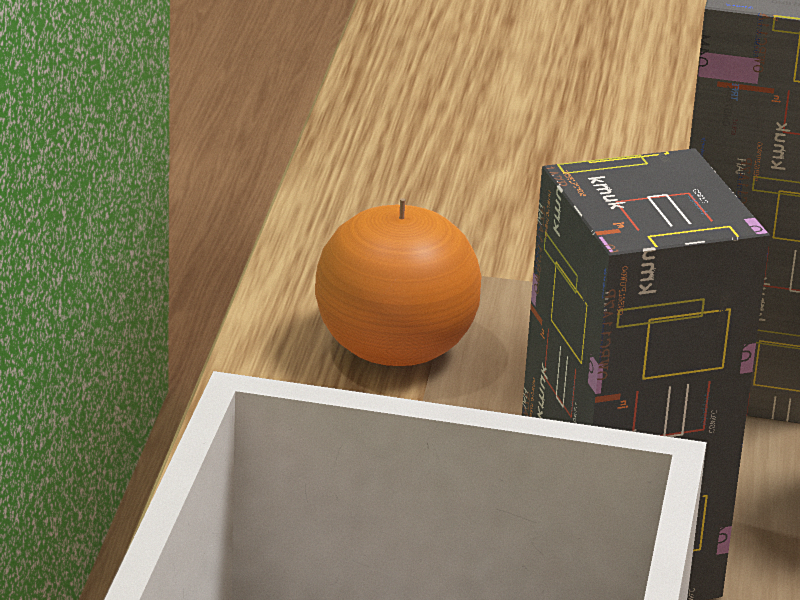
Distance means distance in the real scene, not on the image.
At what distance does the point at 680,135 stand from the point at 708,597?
1.442ft

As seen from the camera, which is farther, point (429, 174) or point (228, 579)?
point (429, 174)

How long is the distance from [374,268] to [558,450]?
242mm

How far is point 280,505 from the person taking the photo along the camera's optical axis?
1.133 meters

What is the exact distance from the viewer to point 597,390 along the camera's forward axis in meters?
1.125

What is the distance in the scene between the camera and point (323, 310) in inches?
52.59

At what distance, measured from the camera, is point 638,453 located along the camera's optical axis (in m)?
1.087

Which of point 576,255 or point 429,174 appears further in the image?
point 429,174

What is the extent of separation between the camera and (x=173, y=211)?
113.18 inches

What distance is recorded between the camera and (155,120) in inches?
93.63

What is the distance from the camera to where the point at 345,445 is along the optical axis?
3.649ft

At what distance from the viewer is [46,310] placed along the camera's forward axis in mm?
2071

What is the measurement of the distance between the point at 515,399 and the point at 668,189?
223mm

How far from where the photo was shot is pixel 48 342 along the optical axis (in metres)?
2.089

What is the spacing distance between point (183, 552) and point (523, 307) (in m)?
0.395

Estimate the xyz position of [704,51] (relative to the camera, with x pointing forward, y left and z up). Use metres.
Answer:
(1.239, -0.136, 0.111)

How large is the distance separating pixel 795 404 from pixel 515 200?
24.6cm

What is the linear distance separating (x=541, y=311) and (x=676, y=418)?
7.6 cm

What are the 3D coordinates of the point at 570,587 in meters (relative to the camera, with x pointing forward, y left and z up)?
(1.126, -0.069, -0.117)

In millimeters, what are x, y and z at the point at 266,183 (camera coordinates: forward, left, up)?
(2936, 141, 123)
